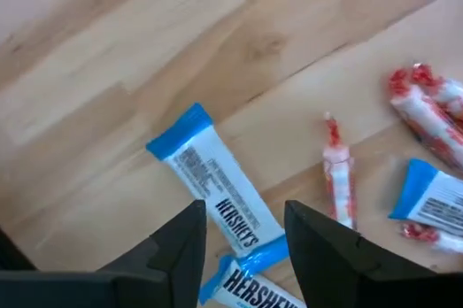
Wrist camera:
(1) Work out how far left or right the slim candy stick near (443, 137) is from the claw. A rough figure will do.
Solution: Right by 4 in.
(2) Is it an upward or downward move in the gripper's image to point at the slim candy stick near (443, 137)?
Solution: Up.
